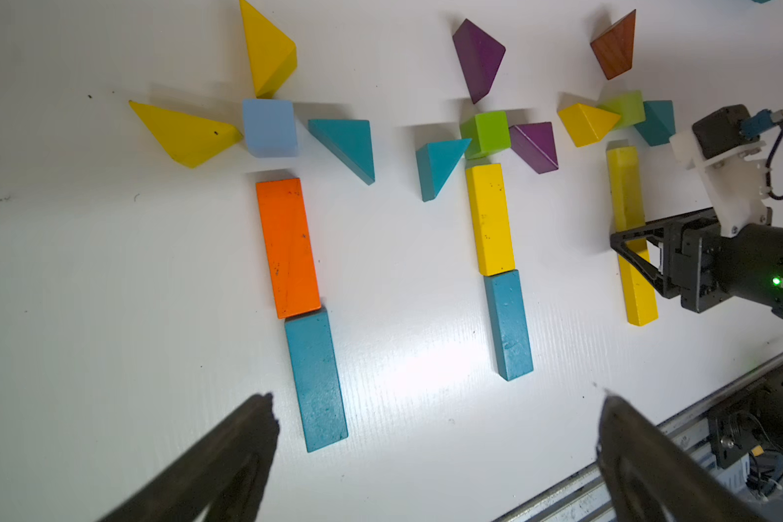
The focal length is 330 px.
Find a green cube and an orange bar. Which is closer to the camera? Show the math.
Green cube: pixel (485, 128), depth ≈ 27.0 cm
Orange bar: pixel (278, 194), depth ≈ 22.9 cm
Compare the depths: 22.9 < 27.0
Answer: orange bar
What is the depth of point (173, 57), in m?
0.219
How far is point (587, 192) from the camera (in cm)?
34.5
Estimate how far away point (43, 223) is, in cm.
19.6
